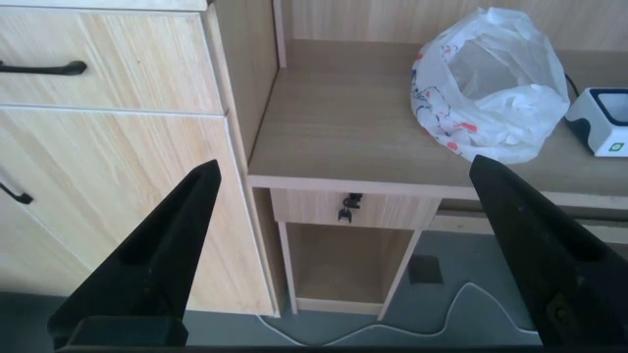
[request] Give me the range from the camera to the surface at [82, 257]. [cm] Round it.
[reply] 75 cm
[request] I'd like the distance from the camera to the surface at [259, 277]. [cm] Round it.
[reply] 76 cm
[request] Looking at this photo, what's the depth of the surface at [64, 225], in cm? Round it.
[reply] 65 cm
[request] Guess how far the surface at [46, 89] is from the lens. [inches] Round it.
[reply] 16 in
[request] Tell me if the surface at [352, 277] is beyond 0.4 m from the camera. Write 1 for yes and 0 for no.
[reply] 1
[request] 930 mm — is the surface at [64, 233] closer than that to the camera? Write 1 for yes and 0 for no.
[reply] 1
